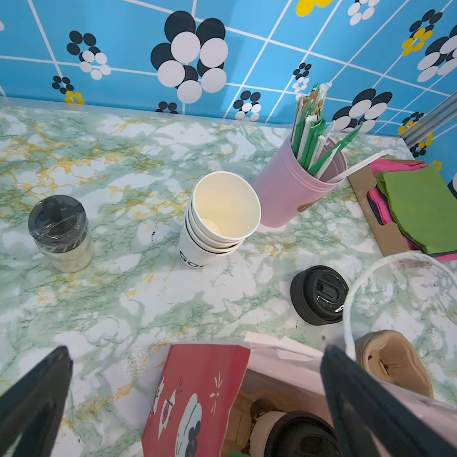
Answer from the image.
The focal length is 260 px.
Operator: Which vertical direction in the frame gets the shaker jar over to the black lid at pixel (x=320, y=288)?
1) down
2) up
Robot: 1)
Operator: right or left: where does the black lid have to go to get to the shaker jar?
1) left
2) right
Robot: 1)
